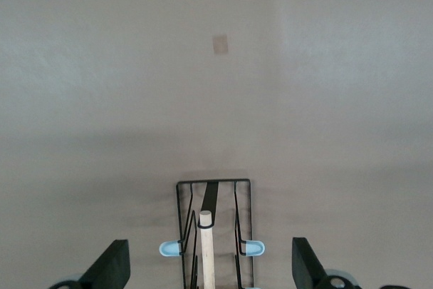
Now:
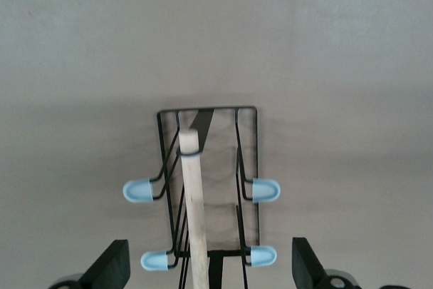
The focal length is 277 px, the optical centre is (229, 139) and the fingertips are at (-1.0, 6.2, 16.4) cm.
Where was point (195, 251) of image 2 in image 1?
out of view
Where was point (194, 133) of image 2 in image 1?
[208, 213]
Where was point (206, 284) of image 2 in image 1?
out of view
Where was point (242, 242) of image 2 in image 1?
[239, 285]
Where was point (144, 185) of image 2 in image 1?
[174, 244]
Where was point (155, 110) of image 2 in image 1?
[174, 181]
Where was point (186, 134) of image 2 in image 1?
[204, 214]
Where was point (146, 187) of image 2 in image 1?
[175, 246]
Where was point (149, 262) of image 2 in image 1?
out of view
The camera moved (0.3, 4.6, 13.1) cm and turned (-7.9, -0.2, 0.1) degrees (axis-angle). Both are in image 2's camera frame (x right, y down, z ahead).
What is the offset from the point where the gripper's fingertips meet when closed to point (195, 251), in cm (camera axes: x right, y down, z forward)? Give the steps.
Same point in image 1: out of view, so can't triangulate
Depth ~ 22.2 cm
Right of the camera = (x - centre x) * depth / focal length = (195 - 229) * 22.2 / 277 = -2.7 cm
Down from the camera = (y - centre y) * depth / focal length = (251 - 139) * 22.2 / 277 = 9.0 cm
Offset = (right, down, depth) - fingertips = (-2.7, 9.0, 22.2) - (-1.0, 6.2, 16.4) = (-1.7, 2.8, 5.8) cm
Between the fingers? no
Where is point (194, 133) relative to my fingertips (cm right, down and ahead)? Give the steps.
Same point in image 1: (208, 213)
Lens distortion: small
Without the rotation = (208, 213) rotated by (7.9, 0.2, -0.1) degrees = (210, 173)
Shift in y = 173 - 133 = 40 px
Pixels from centre = 173 - 139 = 34 px
Depth = (focal length * move down - pixels from centre * move ahead) / shift = (277 * 4.6 - 34 * 13.1) / 40 = (1274.2 - 445.4) / 40 = 828.8 / 40 = 20.7 cm
Right of the camera = (x - centre x) * depth / focal length = (194 - 229) * 20.7 / 277 = -2.6 cm
Down from the camera = (y - centre y) * depth / focal length = (133 - 139) * 20.7 / 277 = -0.4 cm
Offset = (right, down, depth) - fingertips = (-2.6, -0.4, 20.7) - (-1.0, 6.2, 16.4) = (-1.6, -6.6, 4.3) cm
Between the fingers? no
